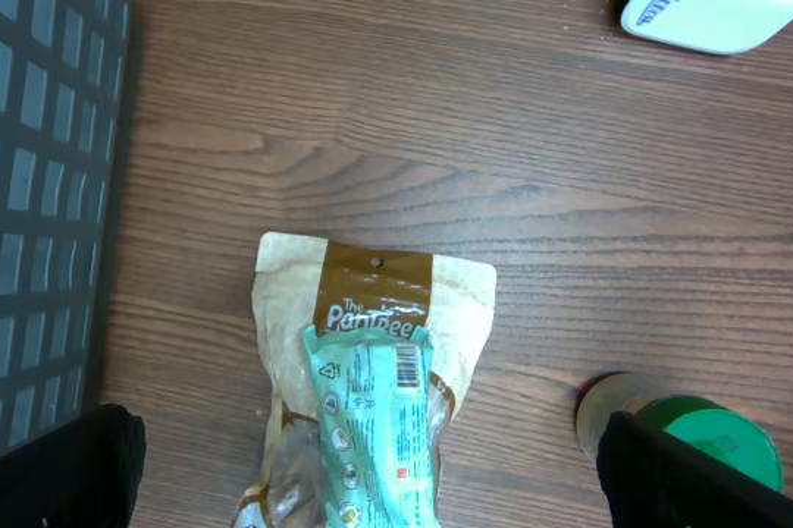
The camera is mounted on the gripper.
The small green-lidded jar at <682, 415> would fall on which page of a book spread, right or left, if the image is printed as-is?
Right.

To drag the small green-lidded jar at <682, 415> away from the teal packet at <372, 364>, should I pull it leftward in the picture?
No.

